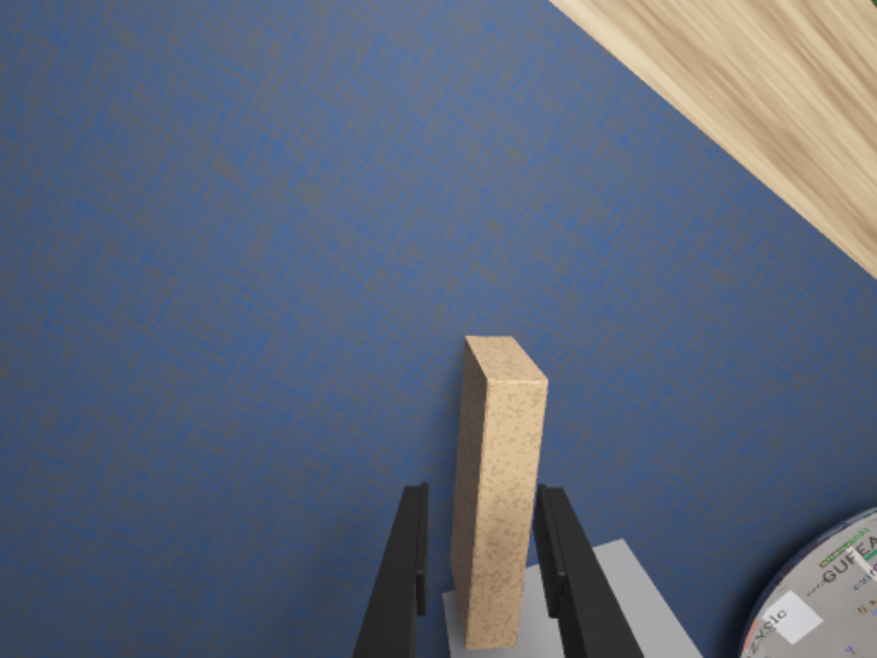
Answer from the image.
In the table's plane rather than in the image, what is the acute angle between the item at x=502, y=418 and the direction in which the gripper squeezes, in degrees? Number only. 87
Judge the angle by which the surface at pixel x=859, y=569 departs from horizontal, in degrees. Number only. 0
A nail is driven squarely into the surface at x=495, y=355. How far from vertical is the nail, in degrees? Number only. 90
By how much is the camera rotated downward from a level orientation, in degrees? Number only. 72
